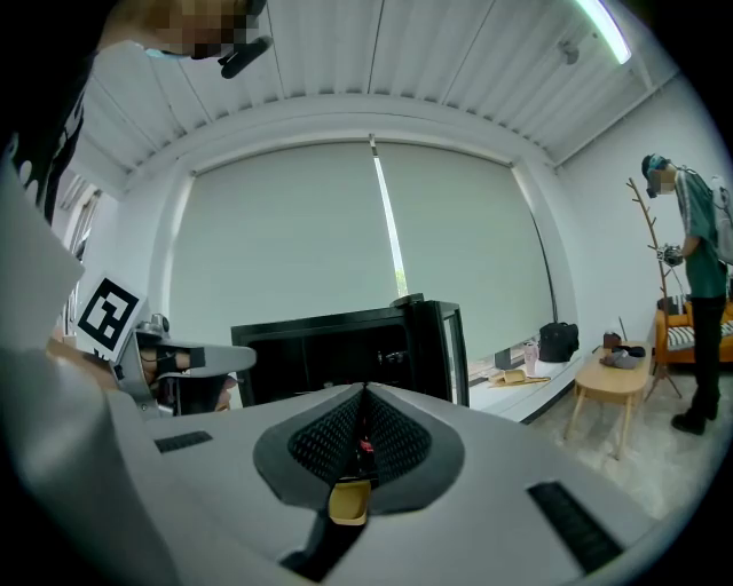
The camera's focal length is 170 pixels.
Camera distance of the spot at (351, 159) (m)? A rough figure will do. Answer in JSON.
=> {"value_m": 1.18}
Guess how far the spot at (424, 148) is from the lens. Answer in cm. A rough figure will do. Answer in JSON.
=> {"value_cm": 129}
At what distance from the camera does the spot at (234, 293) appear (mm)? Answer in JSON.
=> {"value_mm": 960}
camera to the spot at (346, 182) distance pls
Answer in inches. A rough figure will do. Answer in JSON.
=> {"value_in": 45}
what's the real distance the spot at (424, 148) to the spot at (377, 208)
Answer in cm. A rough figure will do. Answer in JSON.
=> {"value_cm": 92}
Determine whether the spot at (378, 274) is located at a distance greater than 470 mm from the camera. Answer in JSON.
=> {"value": true}
